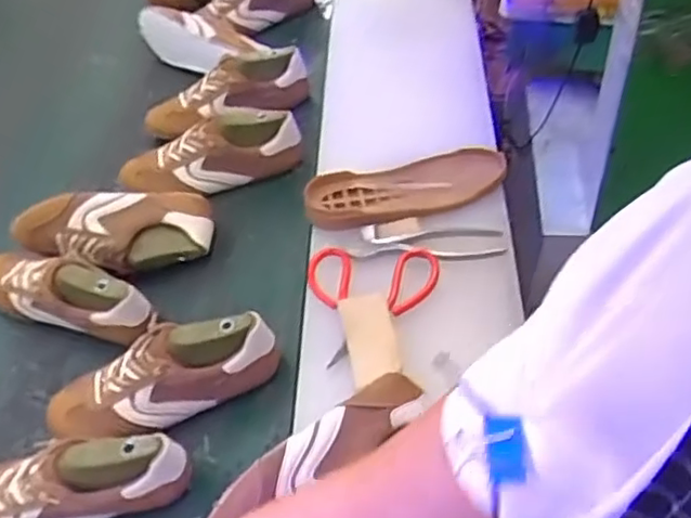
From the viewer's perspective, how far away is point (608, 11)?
0.995 metres

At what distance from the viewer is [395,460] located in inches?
14.59

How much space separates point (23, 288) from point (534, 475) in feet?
2.519

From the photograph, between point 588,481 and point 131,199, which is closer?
point 588,481

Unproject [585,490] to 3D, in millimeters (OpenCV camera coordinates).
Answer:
(92, 89, 268)

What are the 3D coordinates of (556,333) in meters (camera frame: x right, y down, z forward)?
(0.083, 0.029, 0.273)

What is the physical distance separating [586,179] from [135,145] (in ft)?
3.225

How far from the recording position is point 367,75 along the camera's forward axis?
1762 mm

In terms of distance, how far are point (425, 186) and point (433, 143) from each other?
120.2 centimetres

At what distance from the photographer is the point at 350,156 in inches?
78.15

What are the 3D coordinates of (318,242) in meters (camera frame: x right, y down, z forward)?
(-0.033, -0.021, 0.873)

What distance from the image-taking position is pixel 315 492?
1.201 ft

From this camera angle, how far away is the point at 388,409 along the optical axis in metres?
0.639

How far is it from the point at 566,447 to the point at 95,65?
1421mm

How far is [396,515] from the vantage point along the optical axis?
0.350m

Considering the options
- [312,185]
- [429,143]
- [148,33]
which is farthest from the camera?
[429,143]

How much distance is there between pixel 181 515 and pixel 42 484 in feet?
0.463

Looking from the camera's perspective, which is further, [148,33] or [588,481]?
[148,33]

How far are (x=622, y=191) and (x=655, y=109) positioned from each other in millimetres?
120

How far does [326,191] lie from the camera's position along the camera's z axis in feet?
2.938

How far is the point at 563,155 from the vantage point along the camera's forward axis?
1055mm

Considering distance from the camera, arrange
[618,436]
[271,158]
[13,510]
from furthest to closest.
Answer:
[271,158] > [13,510] > [618,436]

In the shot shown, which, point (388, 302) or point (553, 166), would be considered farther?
point (553, 166)
